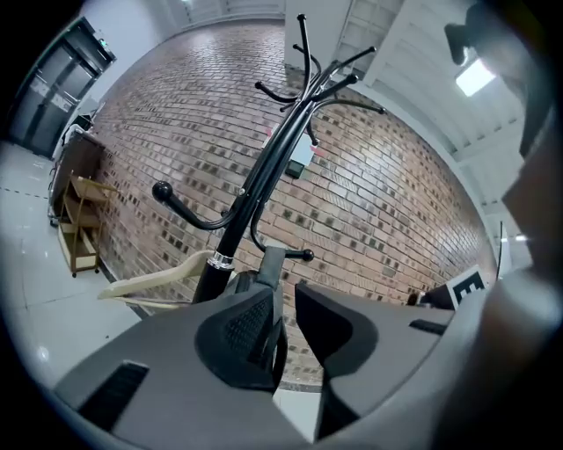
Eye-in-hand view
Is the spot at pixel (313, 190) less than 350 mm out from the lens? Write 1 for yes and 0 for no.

0

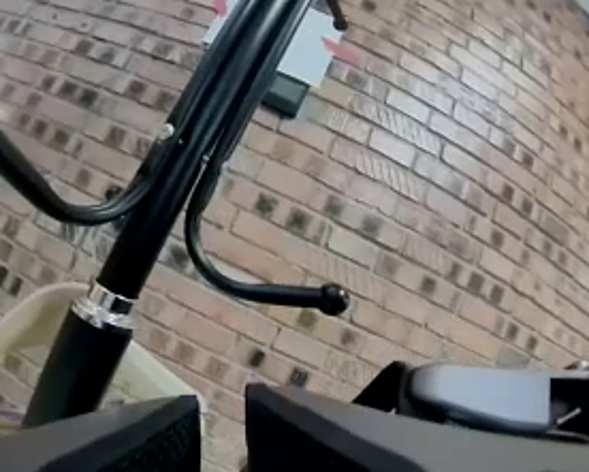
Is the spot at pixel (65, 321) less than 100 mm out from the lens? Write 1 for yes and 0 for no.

0

